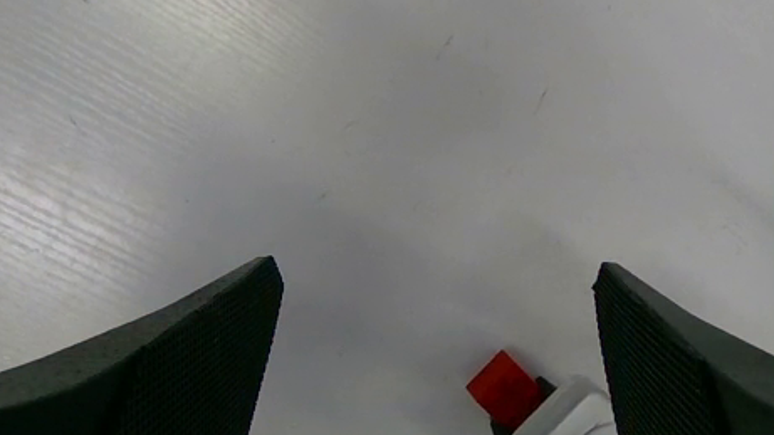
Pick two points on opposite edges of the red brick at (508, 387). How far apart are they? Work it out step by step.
Real span ≈ 3.2 cm
Opposite edges: (487, 411), (525, 370)
Apparent span = √((525 − 487)² + (411 − 370)²) = 56 px
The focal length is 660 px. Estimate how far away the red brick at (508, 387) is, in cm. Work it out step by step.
Distance = focal length × real span / apparent span = 660 × 3.2 / 56 = 37.7 cm
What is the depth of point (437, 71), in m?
0.353
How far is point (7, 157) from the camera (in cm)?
29.2
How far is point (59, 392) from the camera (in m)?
0.073
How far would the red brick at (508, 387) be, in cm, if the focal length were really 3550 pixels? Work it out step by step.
Distance = focal length × real span / apparent span = 3550 × 3.2 / 56 = 202.9 cm
